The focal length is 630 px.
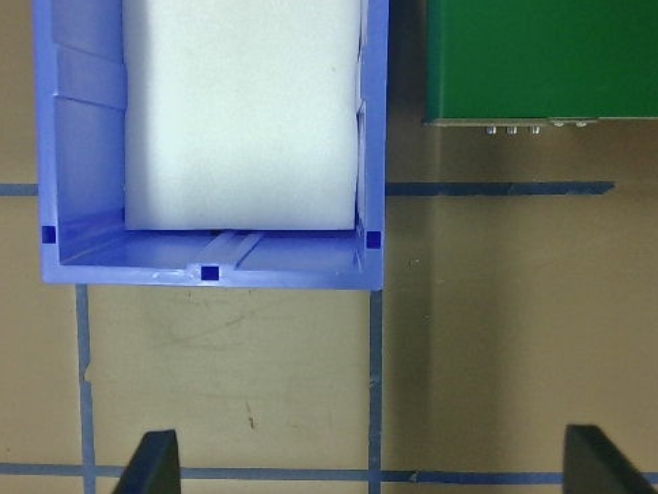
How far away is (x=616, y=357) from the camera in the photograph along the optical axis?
19.98 inches

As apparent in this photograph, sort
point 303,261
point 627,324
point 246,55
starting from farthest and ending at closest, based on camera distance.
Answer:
1. point 627,324
2. point 246,55
3. point 303,261

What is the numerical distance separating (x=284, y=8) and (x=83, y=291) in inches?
10.93

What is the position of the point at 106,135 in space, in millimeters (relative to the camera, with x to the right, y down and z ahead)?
(-153, -77, 427)

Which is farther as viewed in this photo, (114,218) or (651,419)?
(651,419)

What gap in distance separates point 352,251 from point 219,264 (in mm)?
102

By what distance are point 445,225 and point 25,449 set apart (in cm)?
40.1

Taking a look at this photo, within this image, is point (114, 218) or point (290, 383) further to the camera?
point (290, 383)

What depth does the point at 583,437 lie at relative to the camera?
13.4 cm

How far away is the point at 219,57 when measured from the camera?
44.4cm

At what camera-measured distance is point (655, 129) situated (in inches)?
18.81

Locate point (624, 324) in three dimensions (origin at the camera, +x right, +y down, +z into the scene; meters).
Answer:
(0.233, 0.061, 0.503)

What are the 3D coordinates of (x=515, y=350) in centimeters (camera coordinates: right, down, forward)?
(14.9, 8.2, 51.0)

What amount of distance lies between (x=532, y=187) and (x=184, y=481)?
37.4cm

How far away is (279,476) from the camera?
53.4 cm

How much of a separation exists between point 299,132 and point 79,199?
157mm

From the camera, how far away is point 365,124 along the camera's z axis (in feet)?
1.206

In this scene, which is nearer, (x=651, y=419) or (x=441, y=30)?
(x=441, y=30)

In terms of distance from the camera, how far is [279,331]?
0.514 m

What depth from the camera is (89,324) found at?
52.0 centimetres

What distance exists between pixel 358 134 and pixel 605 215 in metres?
0.205

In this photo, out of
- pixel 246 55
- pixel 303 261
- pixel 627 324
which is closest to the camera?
pixel 303 261

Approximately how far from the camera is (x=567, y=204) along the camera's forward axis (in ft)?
1.606
